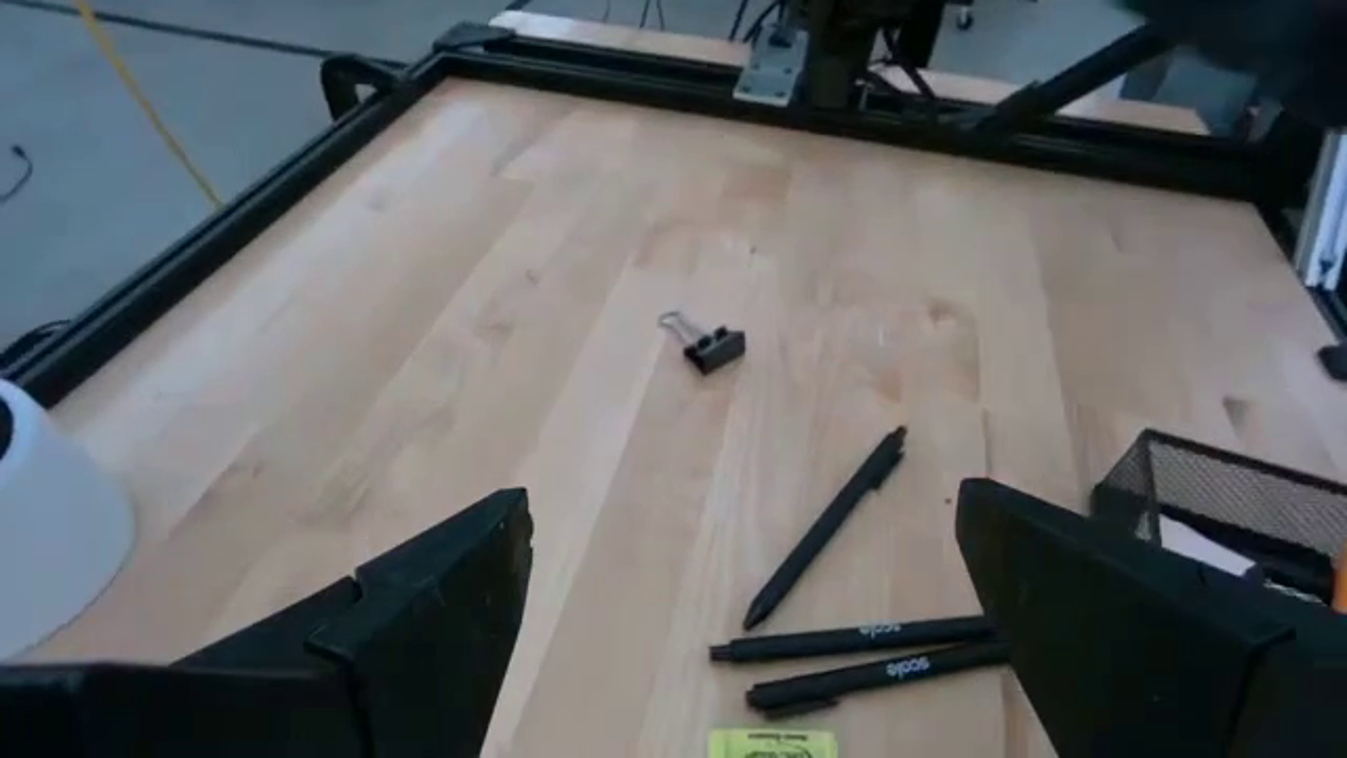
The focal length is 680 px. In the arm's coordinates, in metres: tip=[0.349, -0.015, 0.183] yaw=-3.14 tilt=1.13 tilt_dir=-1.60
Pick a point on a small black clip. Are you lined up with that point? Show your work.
Small black clip: at (710, 348)
Going straight down, the gripper lands: below the picture
Error right in the picture ≈ 0.019 m
Error up in the picture ≈ 0.229 m
Picture right, in the arm's axes = (cos(yaw), sin(yaw)) = (cos(-3.14), sin(-3.14)) = (-1.000, -0.002)
Picture up, in the arm's axes = (-sin(yaw), cos(yaw)) = (0.002, -1.000)
Move = error right × picture right + error up × picture up = 0.019 × (-1.000, -0.002) + 0.229 × (0.002, -1.000) = (-0.019, -0.229) m
New position = tip + move = (0.349, -0.015) + (-0.019, -0.229) = (0.330, -0.244) m
Distance to move = √((-0.019)² + (-0.229)²) = 0.230 m
Lined up (within 0.02 m)? 0.230 ≥ 0.02, so no
